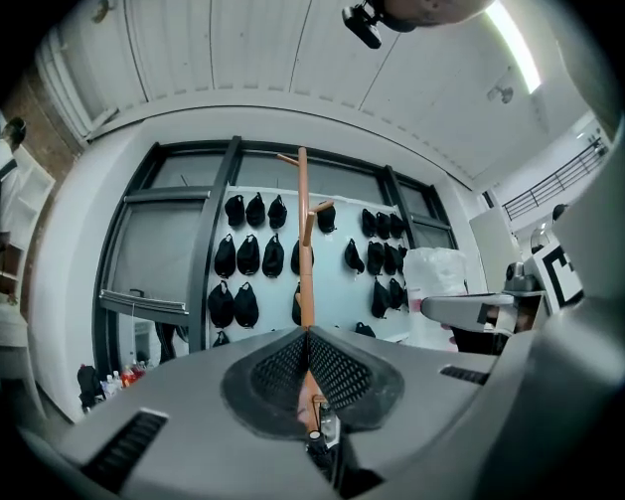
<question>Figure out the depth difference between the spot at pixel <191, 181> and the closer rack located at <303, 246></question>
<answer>625 mm</answer>
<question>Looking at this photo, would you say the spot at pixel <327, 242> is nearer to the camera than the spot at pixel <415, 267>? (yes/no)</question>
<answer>no</answer>
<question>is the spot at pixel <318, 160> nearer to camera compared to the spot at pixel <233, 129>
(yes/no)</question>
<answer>no</answer>
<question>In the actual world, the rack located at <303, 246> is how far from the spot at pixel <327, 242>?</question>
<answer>706 mm</answer>
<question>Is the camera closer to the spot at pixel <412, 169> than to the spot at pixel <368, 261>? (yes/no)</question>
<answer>no</answer>
